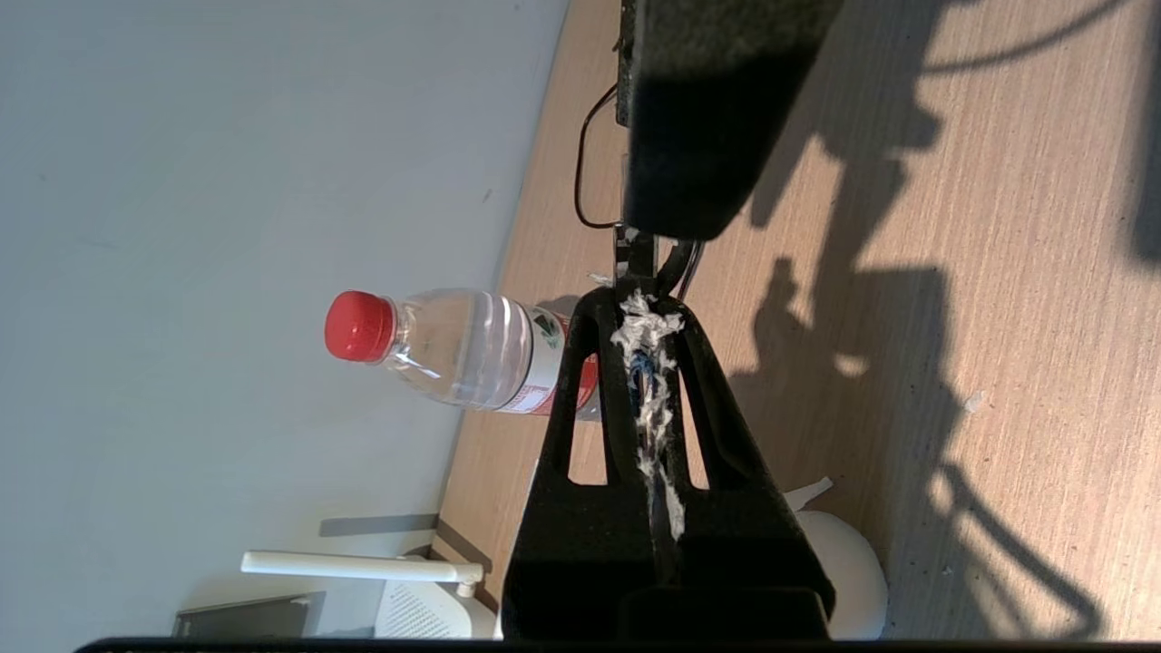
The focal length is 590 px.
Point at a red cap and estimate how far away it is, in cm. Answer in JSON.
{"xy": [359, 326], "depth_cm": 26.7}
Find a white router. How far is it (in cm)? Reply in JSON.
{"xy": [417, 609], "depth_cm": 47.5}
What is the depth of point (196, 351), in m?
0.381
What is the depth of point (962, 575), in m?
0.270
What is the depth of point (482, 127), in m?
0.502
